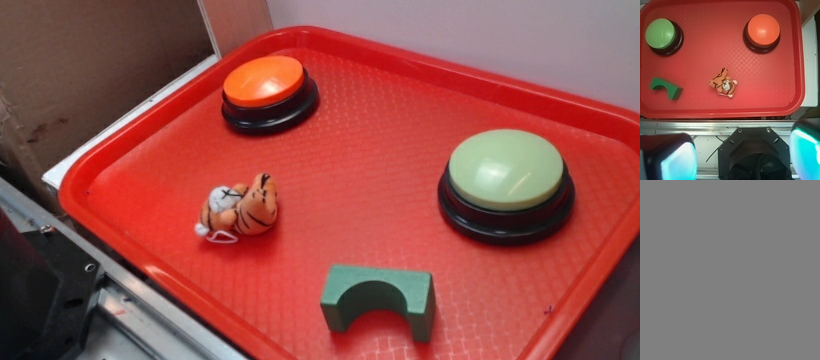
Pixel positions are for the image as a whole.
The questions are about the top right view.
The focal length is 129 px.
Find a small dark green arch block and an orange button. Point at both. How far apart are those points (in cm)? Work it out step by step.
Small dark green arch block: pixel (666, 87), depth ≈ 28.7 cm
Orange button: pixel (762, 31), depth ≈ 26.4 cm
Offset in the image plane ≈ 24.6 cm
Depth offset = 28.7 - 26.4 = 2.3 cm
Total distance = √(offset in the image plane² + depth offset²) = √(24.6² + 2.3²) = 24.7 cm
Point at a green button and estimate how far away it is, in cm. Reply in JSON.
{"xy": [662, 34], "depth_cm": 26.0}
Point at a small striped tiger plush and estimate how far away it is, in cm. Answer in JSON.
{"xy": [723, 83], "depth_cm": 26.0}
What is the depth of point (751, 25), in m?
0.264
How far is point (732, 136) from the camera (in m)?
0.253
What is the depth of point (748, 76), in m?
0.293
